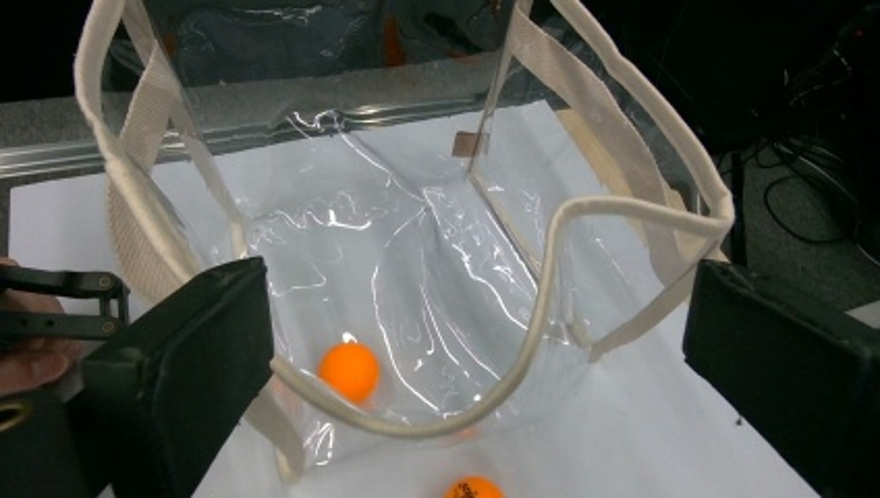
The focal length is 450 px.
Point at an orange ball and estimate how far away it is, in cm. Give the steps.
Location: (349, 364)
Edges: (331, 351), (375, 389)
Apparent size = sqrt((375 - 331)^2 + (389 - 351)^2) = 58 px
True size: about 3.8 cm
Depth = focal length * true size / apparent size = 450 * 3.8 / 58 = 29.5 cm
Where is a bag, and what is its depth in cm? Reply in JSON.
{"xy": [463, 216], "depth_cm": 40.6}
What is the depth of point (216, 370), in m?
0.07
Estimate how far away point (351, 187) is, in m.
0.40
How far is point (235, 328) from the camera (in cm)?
7.0
